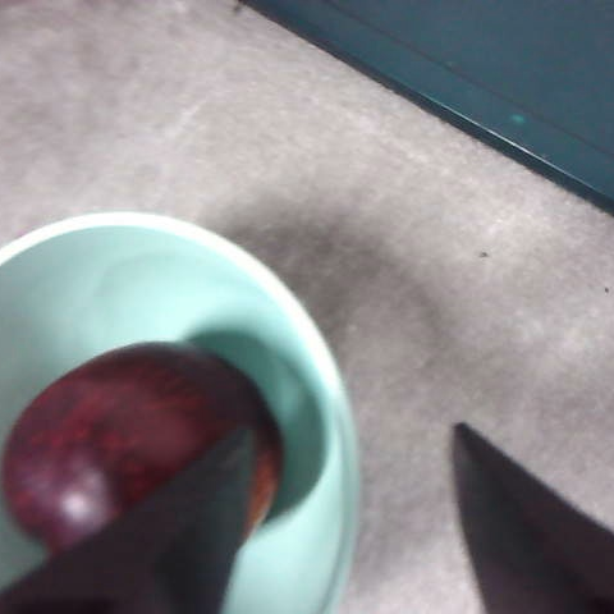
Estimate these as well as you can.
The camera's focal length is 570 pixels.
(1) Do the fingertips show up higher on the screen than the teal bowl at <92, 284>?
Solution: no
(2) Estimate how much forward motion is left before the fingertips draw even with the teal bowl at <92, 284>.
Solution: 4.2 cm
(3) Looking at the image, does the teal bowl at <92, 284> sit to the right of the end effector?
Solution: no
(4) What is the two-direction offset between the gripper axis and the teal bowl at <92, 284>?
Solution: left 6.9 cm and up 2.2 cm
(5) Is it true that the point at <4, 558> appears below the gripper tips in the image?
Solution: yes
